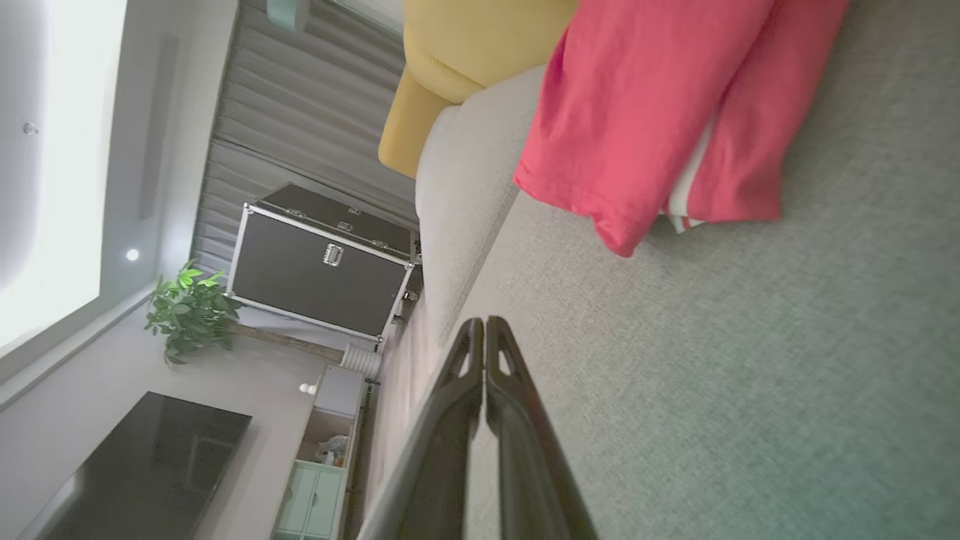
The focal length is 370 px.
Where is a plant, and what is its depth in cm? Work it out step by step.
Location: (187, 310)
Opposite edges: (170, 279), (213, 346)
Span in pixels = sqrt((213 - 170)**2 + (346 - 279)**2) = 80 px
Physical span ~ 65.1 cm
Distance = focal length * physical span / span in pixels = 370 * 65.1 / 80 = 301.1 cm
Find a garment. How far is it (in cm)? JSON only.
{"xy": [661, 113], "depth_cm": 15.0}
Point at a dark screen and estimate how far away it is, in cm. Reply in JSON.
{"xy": [142, 472], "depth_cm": 206.1}
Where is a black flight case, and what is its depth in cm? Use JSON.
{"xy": [322, 262], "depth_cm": 261.9}
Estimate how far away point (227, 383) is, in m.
2.926
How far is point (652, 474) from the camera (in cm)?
14.4
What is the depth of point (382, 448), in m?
2.322
